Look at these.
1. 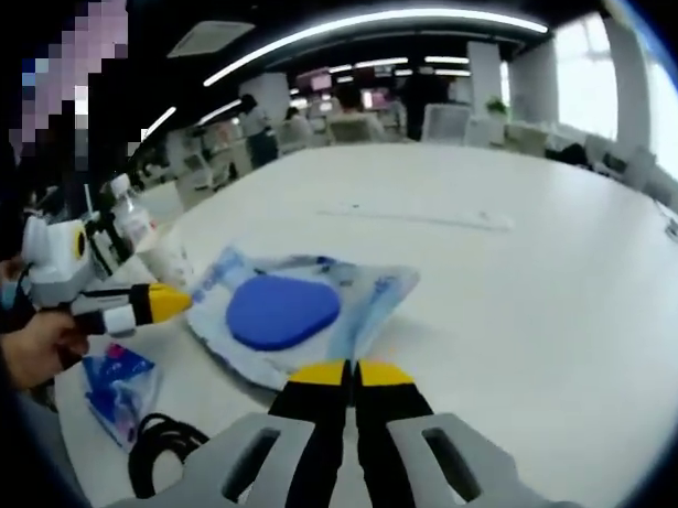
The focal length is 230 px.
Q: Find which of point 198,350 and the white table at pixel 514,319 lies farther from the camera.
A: point 198,350
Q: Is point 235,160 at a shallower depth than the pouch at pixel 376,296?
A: No
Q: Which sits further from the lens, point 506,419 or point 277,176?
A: point 277,176
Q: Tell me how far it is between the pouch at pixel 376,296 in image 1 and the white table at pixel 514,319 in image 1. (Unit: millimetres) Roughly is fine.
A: 126
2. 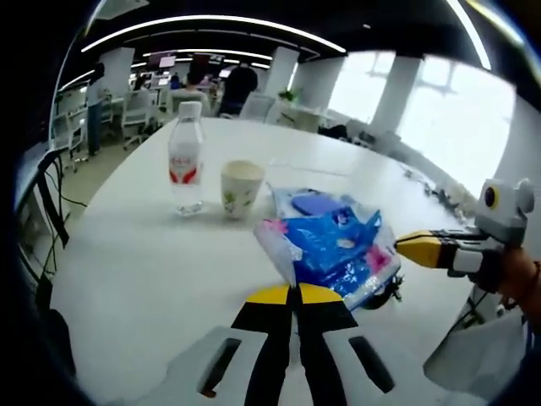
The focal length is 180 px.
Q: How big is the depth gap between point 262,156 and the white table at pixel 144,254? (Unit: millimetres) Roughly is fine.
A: 370
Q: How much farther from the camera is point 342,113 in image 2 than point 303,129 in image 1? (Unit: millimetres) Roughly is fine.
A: 1123
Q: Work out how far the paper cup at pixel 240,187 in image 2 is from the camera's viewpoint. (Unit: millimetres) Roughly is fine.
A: 254
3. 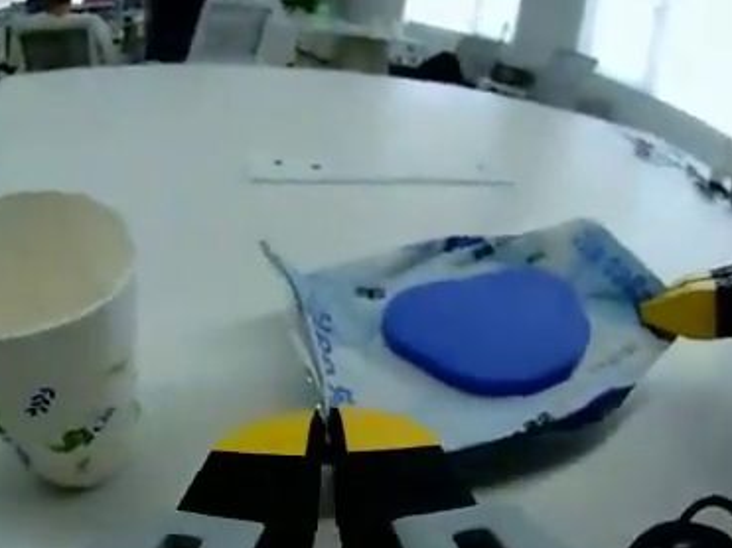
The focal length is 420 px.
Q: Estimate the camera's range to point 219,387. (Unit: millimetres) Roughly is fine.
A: 159
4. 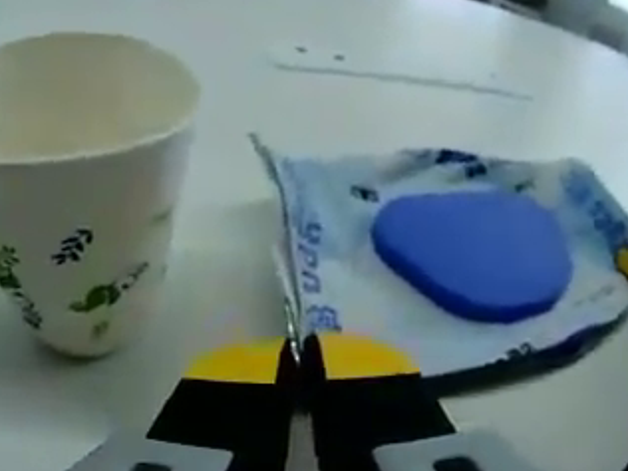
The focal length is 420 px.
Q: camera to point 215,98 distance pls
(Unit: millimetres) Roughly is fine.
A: 252
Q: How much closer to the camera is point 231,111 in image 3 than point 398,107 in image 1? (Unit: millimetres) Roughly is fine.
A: 2109
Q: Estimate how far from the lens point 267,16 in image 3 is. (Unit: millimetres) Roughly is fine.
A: 1722
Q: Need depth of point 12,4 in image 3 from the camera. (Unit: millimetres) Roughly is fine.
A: 1694
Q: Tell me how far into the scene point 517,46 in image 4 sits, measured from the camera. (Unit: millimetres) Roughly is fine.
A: 598
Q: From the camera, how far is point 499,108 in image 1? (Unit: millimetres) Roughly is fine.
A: 2130
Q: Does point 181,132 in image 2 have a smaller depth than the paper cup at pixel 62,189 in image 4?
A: No
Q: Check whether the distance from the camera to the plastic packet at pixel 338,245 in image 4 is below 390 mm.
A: Yes
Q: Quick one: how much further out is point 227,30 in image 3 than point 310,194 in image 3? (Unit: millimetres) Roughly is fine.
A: 1270
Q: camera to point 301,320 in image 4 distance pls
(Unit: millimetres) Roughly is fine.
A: 133
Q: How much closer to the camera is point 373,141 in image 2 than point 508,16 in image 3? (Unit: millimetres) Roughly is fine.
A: 463
